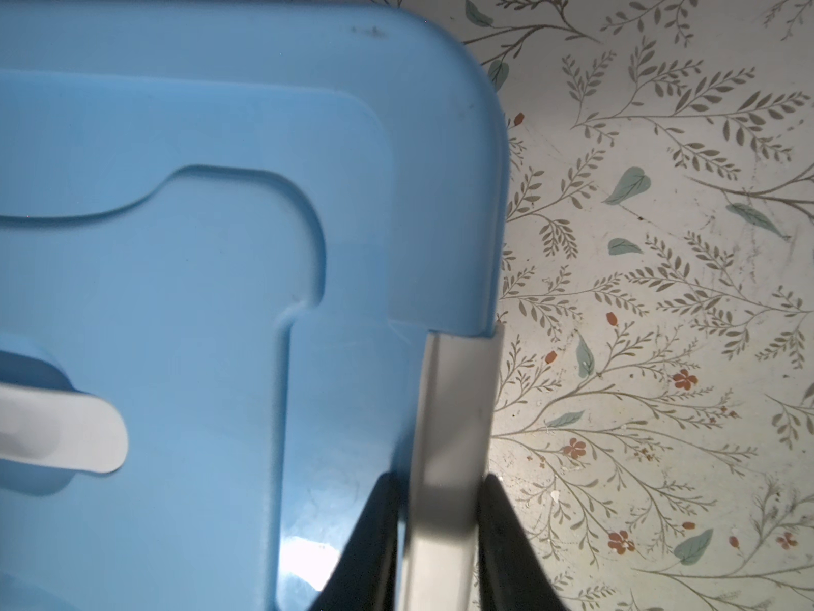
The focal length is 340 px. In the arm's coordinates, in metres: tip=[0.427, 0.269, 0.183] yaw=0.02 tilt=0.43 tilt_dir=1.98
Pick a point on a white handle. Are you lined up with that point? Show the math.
White handle: pixel (42, 427)
Where the gripper would land: (436, 493)
Gap right in the picture ≈ -0.127 m
Gap up in the picture ≈ 0.012 m
Picture right, in the arm's axes = (cos(yaw), sin(yaw)) = (cos(0.02), sin(0.02)) = (1.000, 0.020)
Picture up, in the arm's axes = (-sin(yaw), cos(yaw)) = (-0.020, 1.000)
Move = gap right · picture right + gap up · picture up = -0.127 · (1.000, 0.020) + 0.012 · (-0.020, 1.000) = (-0.127, 0.009) m
New position = tip + move = (0.427, 0.269) + (-0.127, 0.009) = (0.300, 0.278) m
Distance to move = √((-0.127)² + 0.009²) = 0.127 m
Lined up (within 0.02 m)? 0.127 ≥ 0.02, so no
